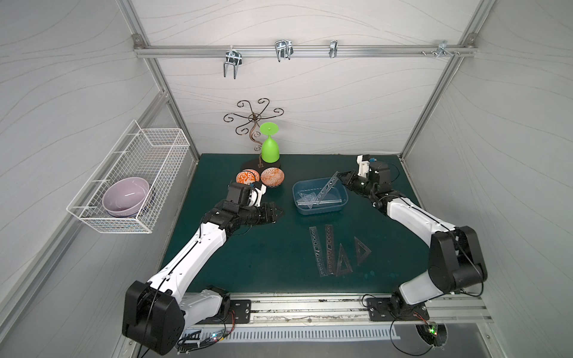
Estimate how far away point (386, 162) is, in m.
1.22
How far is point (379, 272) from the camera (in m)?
0.84
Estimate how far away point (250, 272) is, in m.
0.85
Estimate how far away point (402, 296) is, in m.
0.65
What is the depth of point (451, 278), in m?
0.45
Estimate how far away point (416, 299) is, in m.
0.61
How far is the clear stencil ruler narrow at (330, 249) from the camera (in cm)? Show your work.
Actual span ≈ 20.6 cm
Endpoints: (330, 224), (330, 274)
Apparent span = 274 - 224 = 50 px
Focal length ≈ 220 px
Distance = focal length * actual span / apparent span = 220 * 20.6 / 50 = 90.6 cm
